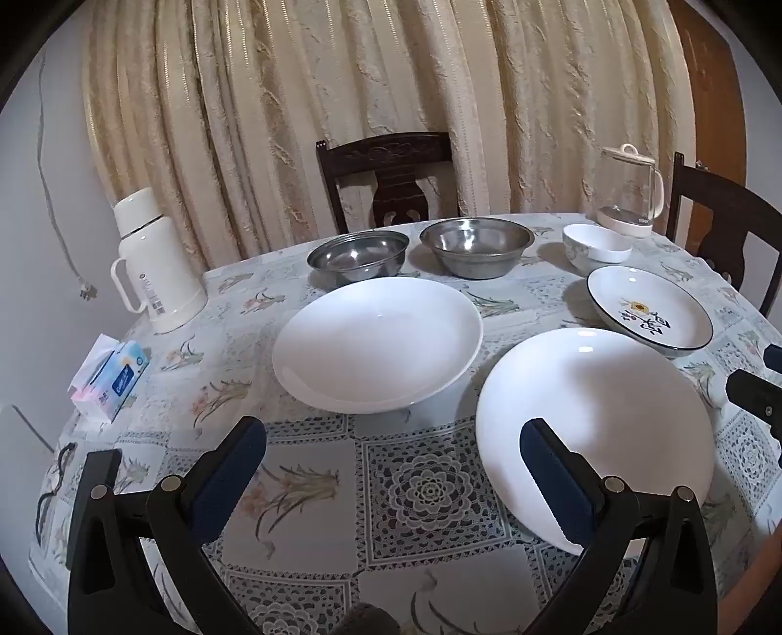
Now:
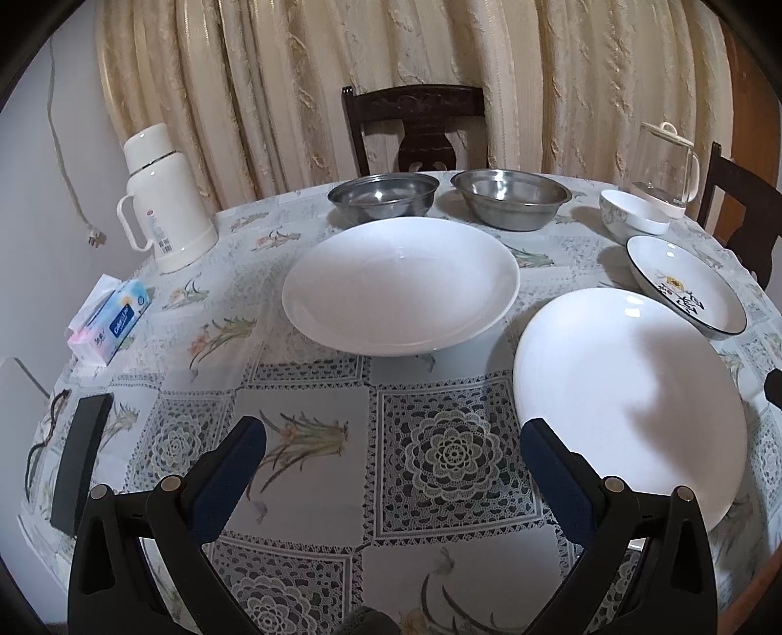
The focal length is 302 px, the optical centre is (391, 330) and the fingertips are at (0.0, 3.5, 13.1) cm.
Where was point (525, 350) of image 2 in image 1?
[485, 398]
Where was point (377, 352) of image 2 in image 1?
[359, 410]
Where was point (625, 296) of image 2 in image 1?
[582, 334]
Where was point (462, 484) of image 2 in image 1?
[438, 515]
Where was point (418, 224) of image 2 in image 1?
[391, 286]
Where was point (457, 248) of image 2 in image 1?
[427, 306]
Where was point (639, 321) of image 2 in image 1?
[592, 357]
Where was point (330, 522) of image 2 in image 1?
[328, 554]
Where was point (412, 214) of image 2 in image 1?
[385, 274]
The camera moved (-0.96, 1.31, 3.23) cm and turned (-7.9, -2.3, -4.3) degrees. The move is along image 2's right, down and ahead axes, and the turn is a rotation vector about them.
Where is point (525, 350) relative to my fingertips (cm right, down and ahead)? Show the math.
Same point in image 1: (485, 398)
Lens distortion: too large to triangulate
Depth ≈ 17.0 cm
Right of the camera ≈ 8.1 cm
Down from the camera ≈ 1.2 cm
From the fingertips = (right, down, depth) - fingertips = (8.1, 1.2, 17.0) - (0.0, 3.5, 13.1) = (8.1, -2.3, 3.9) cm
Between the fingers? no
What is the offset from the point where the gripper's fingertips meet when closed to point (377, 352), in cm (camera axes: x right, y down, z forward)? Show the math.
Same point in image 1: (359, 410)
Lens distortion: too large to triangulate
Depth ≈ 18.3 cm
Right of the camera = (x - centre x) × depth / focal length = (377 - 391) × 18.3 / 302 = -0.8 cm
Down from the camera = (y - centre y) × depth / focal length = (352 - 330) × 18.3 / 302 = 1.3 cm
From the fingertips = (right, down, depth) - fingertips = (-0.8, 1.3, 18.3) - (0.0, 3.5, 13.1) = (-0.8, -2.2, 5.2) cm
Between the fingers? no
